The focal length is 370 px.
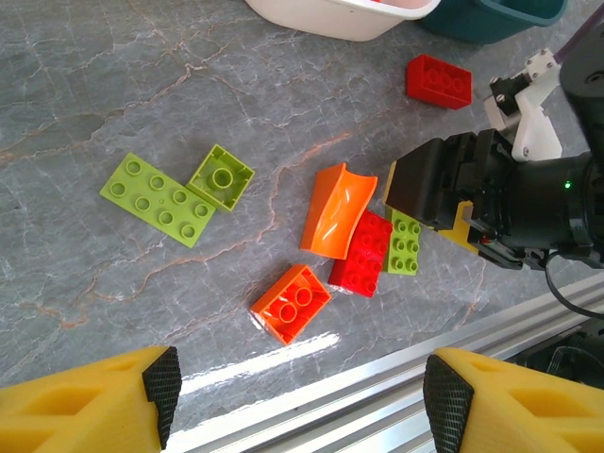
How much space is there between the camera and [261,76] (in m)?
0.277

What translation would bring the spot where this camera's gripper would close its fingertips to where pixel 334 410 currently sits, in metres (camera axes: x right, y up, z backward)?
(0.028, -0.110, -0.199)

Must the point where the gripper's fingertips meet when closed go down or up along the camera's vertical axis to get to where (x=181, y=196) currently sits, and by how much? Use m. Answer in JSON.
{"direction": "up", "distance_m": 0.054}

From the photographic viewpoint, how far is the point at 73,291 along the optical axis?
216 mm

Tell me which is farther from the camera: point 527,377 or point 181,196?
point 181,196

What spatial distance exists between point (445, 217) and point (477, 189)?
0.028 m

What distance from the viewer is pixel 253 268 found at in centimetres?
26.7

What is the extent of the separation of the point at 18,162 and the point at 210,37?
0.485 ft

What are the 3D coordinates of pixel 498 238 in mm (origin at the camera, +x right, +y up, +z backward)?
(127, -7, -233)

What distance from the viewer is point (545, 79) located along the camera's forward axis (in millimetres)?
240

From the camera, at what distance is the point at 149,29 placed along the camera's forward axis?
24.3cm

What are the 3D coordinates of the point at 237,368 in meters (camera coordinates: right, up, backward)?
(-0.042, -0.098, -0.258)

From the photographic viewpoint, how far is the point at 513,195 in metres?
0.227

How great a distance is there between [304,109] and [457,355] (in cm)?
24.5

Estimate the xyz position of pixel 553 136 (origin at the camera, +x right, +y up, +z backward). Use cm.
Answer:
(17.8, 6.3, -25.5)

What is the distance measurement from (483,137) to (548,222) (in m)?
0.064

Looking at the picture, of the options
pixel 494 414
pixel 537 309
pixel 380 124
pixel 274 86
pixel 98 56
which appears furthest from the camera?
pixel 537 309

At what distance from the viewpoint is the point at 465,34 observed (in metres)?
0.355

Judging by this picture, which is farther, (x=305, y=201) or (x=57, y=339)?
(x=305, y=201)

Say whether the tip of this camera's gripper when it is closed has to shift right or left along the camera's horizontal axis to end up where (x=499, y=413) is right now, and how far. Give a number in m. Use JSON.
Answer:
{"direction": "right", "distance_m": 0.033}

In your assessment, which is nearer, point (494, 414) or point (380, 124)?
point (494, 414)

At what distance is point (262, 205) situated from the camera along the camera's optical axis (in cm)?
27.3

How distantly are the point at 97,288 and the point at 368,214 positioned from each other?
0.196m

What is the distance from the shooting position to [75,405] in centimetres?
7.0

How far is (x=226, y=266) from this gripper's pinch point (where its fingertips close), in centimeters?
17.2

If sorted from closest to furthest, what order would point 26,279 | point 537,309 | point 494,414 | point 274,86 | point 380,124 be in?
1. point 494,414
2. point 26,279
3. point 274,86
4. point 380,124
5. point 537,309

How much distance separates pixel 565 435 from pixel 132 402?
0.073m
